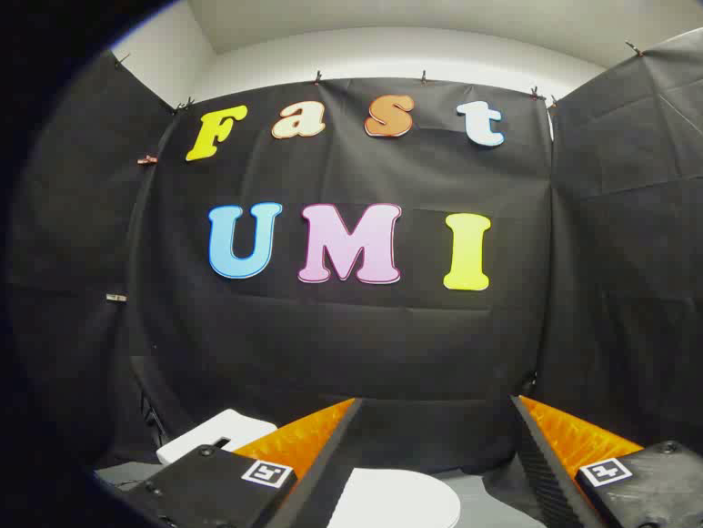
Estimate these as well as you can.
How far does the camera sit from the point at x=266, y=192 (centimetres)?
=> About 105.3 cm.
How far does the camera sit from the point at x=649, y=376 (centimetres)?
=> About 37.9 cm.
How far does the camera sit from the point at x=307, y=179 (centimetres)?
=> About 104.3 cm.
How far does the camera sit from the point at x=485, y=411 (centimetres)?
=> About 92.6 cm.
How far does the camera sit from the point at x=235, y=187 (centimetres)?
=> About 105.9 cm.
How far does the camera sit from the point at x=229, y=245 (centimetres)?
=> About 106.0 cm.
